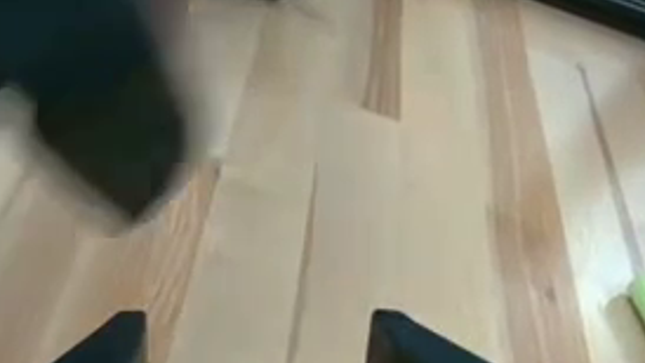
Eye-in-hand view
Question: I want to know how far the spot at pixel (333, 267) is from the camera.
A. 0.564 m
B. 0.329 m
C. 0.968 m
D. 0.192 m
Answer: B. 0.329 m

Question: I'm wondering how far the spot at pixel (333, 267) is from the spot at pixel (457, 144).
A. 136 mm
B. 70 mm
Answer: A. 136 mm

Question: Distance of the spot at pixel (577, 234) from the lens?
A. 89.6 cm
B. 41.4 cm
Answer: B. 41.4 cm

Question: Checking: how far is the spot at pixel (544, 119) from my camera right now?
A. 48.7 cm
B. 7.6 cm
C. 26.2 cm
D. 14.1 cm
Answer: A. 48.7 cm

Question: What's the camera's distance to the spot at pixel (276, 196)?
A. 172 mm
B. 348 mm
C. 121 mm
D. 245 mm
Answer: B. 348 mm

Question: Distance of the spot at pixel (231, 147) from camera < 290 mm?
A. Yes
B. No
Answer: B. No

